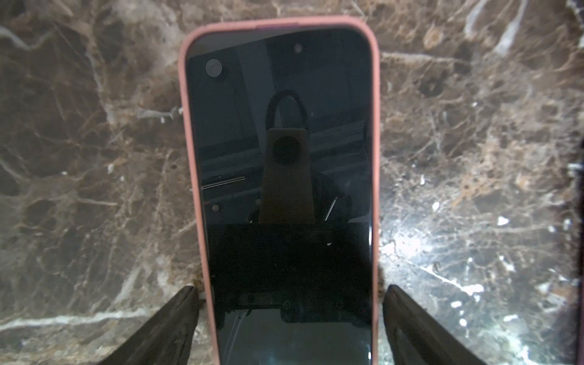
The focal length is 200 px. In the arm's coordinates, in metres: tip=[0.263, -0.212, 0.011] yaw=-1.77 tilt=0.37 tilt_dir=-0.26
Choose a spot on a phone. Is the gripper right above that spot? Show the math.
Phone: at (280, 80)
Where the gripper would land: (287, 300)
Gap right in the picture ≈ -0.002 m
Gap up in the picture ≈ 0.088 m
Picture right, in the arm's axes = (cos(yaw), sin(yaw)) = (cos(-1.77), sin(-1.77)) = (-0.198, -0.980)
Picture up, in the arm's axes = (-sin(yaw), cos(yaw)) = (0.980, -0.198)
Move = gap right × picture right + gap up × picture up = -0.002 × (-0.198, -0.980) + 0.088 × (0.980, -0.198) = (0.087, -0.015) m
New position = tip + move = (0.263, -0.212) + (0.087, -0.015) = (0.350, -0.227) m
Distance to move = √(0.087² + (-0.015)²) = 0.088 m
Lined up (within 0.02 m)? 0.088 ≥ 0.02, so no
